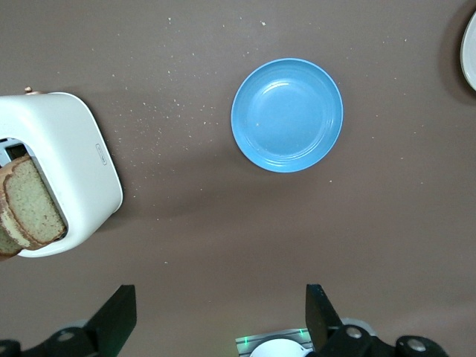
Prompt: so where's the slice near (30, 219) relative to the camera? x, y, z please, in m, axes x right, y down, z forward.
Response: [-0.252, 0.045, 0.343]

